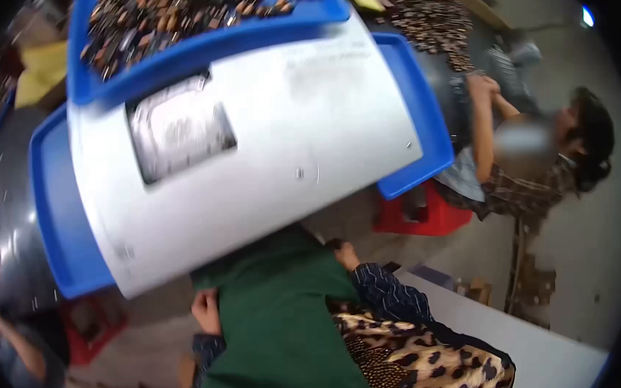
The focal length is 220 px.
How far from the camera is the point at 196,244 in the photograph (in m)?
0.176

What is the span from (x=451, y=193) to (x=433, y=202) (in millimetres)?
124

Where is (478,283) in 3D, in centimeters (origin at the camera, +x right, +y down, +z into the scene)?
(143.7, 73.0, 136.9)

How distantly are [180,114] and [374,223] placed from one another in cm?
117.5

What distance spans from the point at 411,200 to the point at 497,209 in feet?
3.541

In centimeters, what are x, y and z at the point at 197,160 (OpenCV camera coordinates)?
(-10.2, -3.1, 18.2)

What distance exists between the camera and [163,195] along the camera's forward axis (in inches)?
6.64

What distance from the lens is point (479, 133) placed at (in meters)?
0.452

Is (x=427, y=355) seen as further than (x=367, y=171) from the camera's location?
No

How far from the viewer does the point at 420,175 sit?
40.8 cm

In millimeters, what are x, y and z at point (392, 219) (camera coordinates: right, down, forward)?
(383, 115, 988)

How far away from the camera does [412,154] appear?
0.842 ft

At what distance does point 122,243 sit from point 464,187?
0.845 meters

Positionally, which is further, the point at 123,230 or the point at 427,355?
the point at 123,230

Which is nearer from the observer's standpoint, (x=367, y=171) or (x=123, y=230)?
(x=123, y=230)

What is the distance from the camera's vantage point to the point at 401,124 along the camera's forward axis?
251 mm

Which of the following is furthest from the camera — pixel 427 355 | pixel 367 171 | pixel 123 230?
pixel 367 171

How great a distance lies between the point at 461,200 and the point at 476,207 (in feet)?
0.215

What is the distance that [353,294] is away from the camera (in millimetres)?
365

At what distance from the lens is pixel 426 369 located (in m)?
0.113

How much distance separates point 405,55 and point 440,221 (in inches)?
26.78

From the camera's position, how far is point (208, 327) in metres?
0.337

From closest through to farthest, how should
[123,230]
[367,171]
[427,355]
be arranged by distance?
[427,355], [123,230], [367,171]
